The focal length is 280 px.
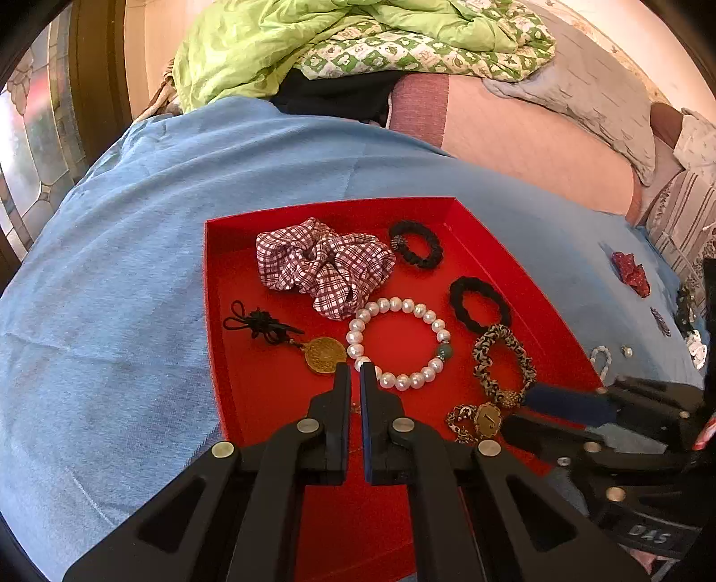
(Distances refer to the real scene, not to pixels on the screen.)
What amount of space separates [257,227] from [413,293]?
129mm

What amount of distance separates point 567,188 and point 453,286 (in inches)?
22.27

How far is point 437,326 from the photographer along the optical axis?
0.594ft

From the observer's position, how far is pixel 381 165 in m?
0.349

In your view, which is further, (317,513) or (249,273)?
(249,273)

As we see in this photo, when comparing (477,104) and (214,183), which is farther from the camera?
(477,104)

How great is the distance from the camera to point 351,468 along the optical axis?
0.404 feet

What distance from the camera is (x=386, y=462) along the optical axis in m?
0.066

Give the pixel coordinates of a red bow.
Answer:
(631, 271)

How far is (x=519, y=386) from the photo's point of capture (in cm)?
16.6

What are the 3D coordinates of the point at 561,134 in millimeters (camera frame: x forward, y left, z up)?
(407, -465, 373)

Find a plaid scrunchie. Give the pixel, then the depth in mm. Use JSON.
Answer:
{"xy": [322, 264], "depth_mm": 166}

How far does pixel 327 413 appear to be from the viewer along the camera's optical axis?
3.38 inches

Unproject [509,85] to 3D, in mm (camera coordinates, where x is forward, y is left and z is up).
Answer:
(368, -315, 437)

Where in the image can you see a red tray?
[215, 286]

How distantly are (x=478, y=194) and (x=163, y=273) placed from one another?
15.70 inches

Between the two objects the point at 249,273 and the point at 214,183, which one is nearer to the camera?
the point at 249,273

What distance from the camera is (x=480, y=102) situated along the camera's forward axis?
400mm

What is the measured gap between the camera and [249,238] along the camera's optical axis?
0.652 ft

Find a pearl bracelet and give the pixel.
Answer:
(398, 342)

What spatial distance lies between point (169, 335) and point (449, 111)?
561mm
